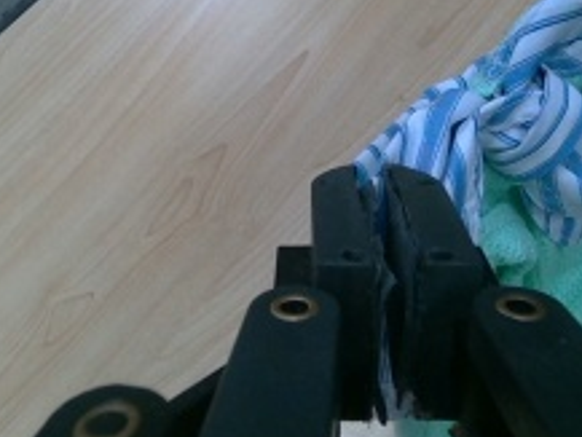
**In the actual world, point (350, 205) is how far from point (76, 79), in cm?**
29.9

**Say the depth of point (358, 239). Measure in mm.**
83

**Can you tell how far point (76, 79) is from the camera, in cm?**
34.6

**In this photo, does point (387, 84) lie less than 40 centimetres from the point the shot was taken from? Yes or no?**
yes

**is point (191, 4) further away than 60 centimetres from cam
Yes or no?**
no

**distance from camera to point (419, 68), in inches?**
11.9

